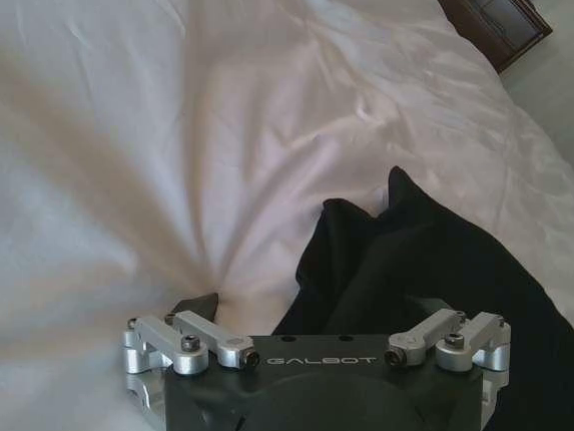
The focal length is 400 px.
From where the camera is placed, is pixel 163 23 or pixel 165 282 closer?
pixel 165 282

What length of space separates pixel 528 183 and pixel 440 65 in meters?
0.293

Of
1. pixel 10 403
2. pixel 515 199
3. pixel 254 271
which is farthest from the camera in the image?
pixel 515 199

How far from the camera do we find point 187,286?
0.561ft

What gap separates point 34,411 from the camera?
0.118 meters

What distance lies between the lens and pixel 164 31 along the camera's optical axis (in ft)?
0.754

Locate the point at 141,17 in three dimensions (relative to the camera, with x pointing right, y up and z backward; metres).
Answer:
(-0.082, 0.111, -0.220)

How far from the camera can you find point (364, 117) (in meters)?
0.391

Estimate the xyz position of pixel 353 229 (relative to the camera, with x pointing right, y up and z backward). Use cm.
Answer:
(4.2, -0.9, -25.2)

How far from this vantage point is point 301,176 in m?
0.257

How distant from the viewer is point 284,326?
189 millimetres

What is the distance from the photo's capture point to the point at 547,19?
2.668 metres

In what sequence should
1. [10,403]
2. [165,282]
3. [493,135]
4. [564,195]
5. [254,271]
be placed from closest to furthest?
[10,403]
[165,282]
[254,271]
[493,135]
[564,195]

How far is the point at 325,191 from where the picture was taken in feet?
0.856

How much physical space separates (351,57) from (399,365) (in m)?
0.469

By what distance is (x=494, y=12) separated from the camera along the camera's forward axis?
7.924 feet

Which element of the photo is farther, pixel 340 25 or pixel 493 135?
pixel 493 135

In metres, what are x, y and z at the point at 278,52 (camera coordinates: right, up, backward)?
(-0.007, 0.142, -0.342)

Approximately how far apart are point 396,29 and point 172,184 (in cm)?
67.2

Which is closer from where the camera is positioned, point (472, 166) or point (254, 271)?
point (254, 271)

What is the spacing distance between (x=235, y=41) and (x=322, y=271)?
0.610 ft

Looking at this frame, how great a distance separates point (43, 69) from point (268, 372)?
164 millimetres

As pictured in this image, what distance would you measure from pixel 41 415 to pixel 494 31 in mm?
2978
